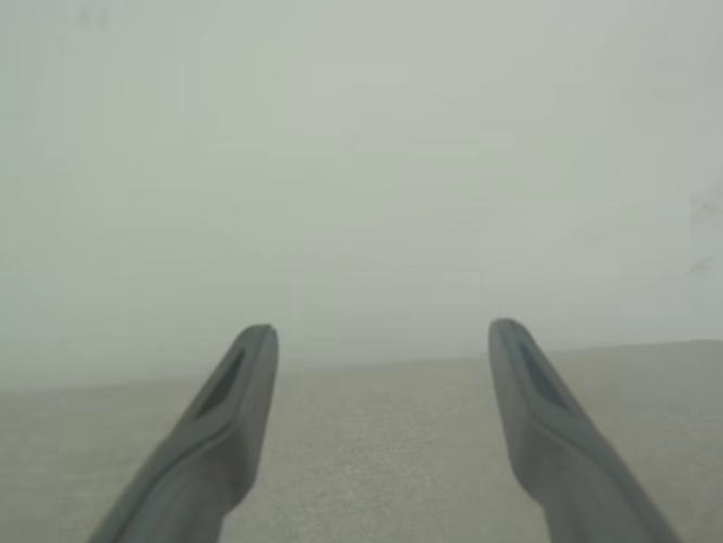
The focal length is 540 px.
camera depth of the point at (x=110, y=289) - 54.4 centimetres
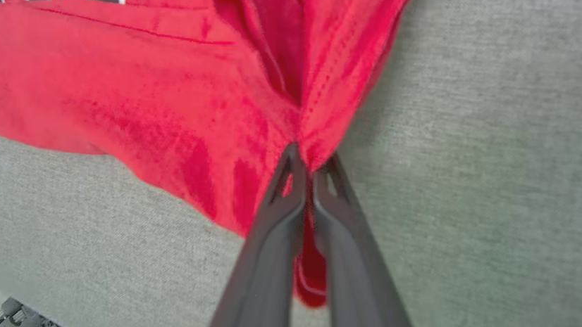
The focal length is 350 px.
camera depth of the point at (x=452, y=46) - 10.9 centimetres
